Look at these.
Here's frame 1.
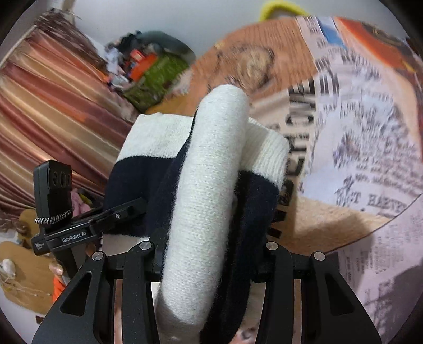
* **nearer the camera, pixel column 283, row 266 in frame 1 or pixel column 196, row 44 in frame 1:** pixel column 283, row 266 in frame 1
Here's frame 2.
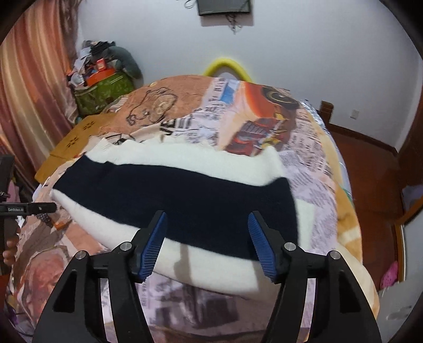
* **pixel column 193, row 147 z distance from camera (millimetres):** 283
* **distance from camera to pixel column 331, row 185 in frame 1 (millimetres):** 98
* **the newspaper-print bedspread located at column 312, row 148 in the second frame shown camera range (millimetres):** 269
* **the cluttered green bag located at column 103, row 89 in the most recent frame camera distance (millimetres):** 1110
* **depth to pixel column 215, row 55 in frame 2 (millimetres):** 1076
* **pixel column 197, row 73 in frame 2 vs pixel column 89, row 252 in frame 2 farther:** pixel column 197, row 73 in frame 2
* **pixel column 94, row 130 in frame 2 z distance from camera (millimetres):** 629
